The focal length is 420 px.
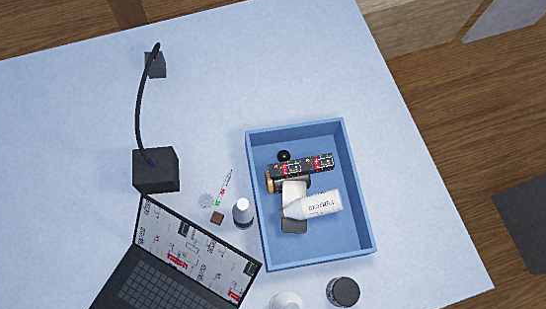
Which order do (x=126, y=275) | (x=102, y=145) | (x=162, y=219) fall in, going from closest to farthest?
(x=162, y=219) < (x=126, y=275) < (x=102, y=145)

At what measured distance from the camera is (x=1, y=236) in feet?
4.036

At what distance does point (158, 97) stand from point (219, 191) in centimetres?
38.3

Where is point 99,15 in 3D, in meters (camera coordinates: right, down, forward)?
(-1.017, -0.814, 2.437)

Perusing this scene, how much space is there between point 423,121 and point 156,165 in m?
1.633

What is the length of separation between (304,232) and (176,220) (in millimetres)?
370

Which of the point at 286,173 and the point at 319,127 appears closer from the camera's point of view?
the point at 286,173

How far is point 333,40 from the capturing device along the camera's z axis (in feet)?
4.956

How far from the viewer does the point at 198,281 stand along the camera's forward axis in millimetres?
1203

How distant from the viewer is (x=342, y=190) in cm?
133.4

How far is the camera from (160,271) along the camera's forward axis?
1215 mm

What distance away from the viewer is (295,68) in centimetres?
146.6

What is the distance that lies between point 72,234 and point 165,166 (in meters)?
0.352

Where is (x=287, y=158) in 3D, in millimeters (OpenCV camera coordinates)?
(46, 12, 1318)

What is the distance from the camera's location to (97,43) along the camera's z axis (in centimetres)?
145.1

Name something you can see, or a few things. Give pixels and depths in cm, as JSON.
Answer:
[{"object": "laptop", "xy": [172, 292], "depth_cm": 119.9}, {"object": "jar", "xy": [343, 291], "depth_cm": 115.0}, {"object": "bottle", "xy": [313, 205], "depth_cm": 117.0}]

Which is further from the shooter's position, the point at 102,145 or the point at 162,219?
the point at 102,145

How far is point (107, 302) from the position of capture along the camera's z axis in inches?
46.49
